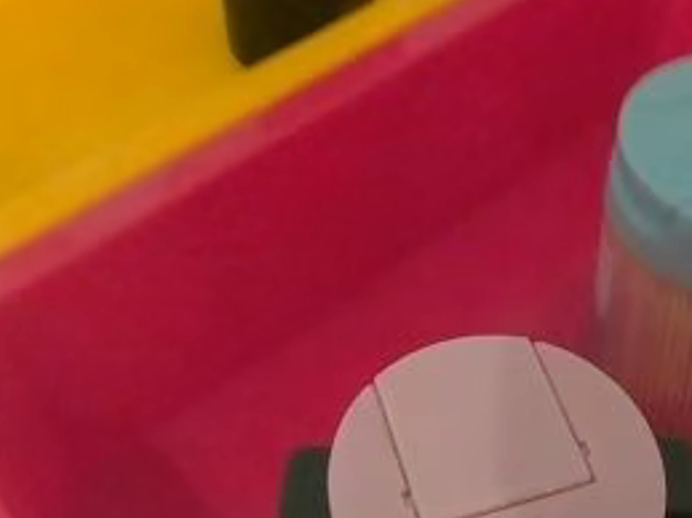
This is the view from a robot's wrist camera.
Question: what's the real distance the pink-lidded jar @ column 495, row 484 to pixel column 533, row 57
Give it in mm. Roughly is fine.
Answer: 142 mm.

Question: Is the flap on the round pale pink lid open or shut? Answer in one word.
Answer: Shut

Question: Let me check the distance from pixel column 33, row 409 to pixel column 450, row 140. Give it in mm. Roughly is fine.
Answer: 116 mm.

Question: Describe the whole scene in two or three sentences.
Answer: The camera looks down into a red-pink bin next to a bright yellow surface. A round, pale pink lid with a flap is at the bottom, with dark gripper parts on either side of it. A clear container with a teal lid stands at the right, and part of a dark object shows at the top.

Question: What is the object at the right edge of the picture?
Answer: A clear container with a teal lid

